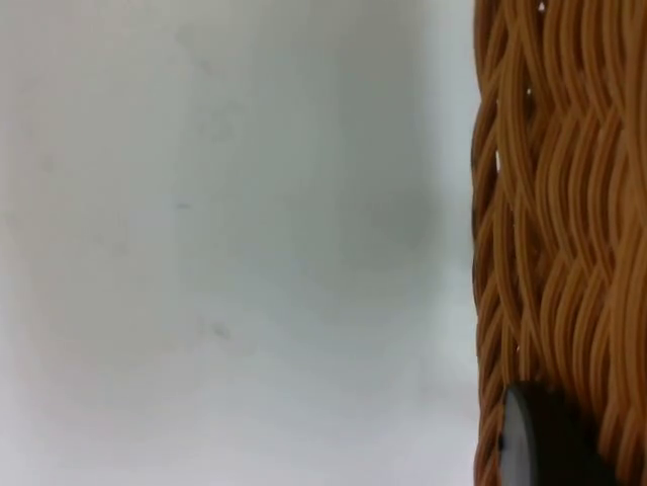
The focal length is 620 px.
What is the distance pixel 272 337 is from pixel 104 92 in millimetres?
131

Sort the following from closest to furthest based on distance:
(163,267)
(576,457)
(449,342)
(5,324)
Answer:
(576,457)
(5,324)
(163,267)
(449,342)

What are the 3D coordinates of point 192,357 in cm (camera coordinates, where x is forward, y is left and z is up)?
(27.6, 6.0, -4.6)

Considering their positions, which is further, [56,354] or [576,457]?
[56,354]

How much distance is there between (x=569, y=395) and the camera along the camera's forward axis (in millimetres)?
121

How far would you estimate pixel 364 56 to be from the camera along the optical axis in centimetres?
32.2

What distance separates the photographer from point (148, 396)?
0.266 metres

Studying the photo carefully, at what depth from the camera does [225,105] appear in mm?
281

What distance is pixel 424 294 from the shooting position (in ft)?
1.150

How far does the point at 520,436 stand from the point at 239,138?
0.669ft

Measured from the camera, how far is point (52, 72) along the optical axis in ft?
0.791

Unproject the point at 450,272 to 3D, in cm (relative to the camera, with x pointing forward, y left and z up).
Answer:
(36.1, -7.2, -1.1)

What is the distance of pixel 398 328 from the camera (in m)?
0.341

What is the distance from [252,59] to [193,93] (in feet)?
0.112

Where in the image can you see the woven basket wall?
(551,224)

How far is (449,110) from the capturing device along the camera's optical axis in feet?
1.170

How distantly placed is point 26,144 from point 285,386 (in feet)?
0.511

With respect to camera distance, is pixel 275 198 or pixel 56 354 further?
pixel 275 198
